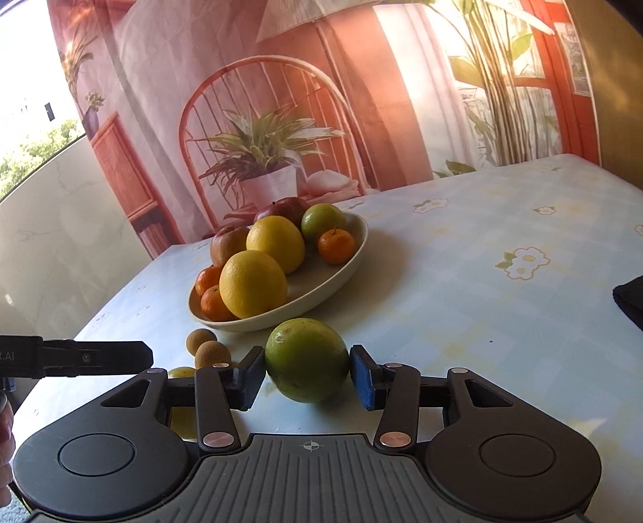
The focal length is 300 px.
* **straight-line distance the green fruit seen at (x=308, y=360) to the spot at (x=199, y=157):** 63.6 cm
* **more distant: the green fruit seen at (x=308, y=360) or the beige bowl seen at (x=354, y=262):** the beige bowl
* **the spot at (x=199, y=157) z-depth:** 61.8 cm
